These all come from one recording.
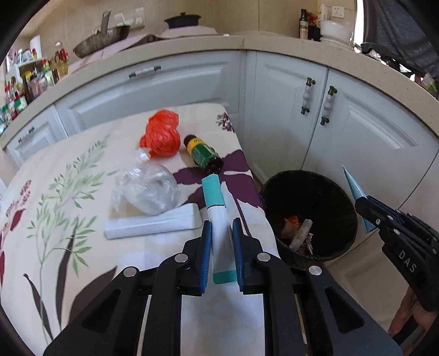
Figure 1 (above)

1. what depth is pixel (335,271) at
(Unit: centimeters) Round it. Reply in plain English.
The range from the camera to pixel (335,271) is 48 cm.
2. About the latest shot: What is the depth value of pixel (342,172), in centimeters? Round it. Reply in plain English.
The depth at pixel (342,172) is 39 cm.
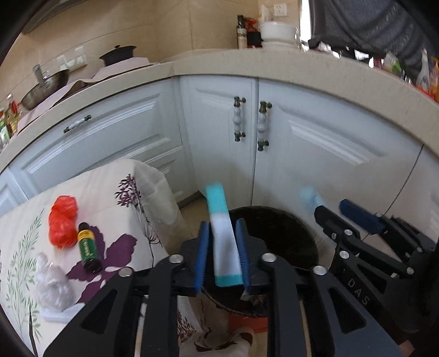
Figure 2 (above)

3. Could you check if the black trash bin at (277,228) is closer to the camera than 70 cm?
yes
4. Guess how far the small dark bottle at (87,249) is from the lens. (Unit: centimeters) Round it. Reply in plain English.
From where the picture was taken, the small dark bottle at (87,249) is about 13 cm away.
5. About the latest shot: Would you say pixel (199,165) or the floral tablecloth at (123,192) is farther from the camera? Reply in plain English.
Of pixel (199,165) and the floral tablecloth at (123,192), the more distant from the viewpoint is pixel (199,165).
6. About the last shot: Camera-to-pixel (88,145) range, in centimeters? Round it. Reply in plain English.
Relative to the camera, pixel (88,145) sits at a depth of 45 cm.
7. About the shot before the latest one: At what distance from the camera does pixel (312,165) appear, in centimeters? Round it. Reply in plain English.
Pixel (312,165) sits 50 cm from the camera.
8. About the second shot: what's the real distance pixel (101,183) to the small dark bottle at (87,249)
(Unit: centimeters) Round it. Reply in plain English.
The actual distance between pixel (101,183) and the small dark bottle at (87,249) is close to 15 cm.
